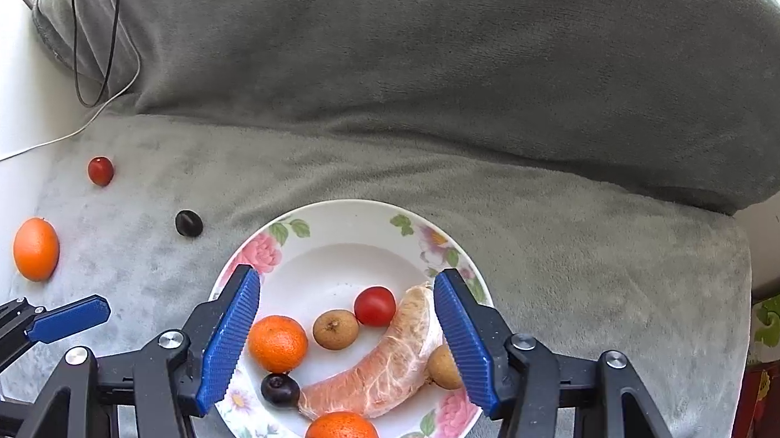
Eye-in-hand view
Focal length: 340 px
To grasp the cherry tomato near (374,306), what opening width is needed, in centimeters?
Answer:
2.5 centimeters
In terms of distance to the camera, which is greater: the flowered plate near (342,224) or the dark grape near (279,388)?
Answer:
the flowered plate
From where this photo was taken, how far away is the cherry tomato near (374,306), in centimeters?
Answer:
18.9 centimeters
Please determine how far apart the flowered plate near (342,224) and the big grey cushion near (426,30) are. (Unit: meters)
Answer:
0.129 meters
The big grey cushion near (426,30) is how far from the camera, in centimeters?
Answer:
17.7 centimeters
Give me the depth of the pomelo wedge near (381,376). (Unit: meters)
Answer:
0.168 meters
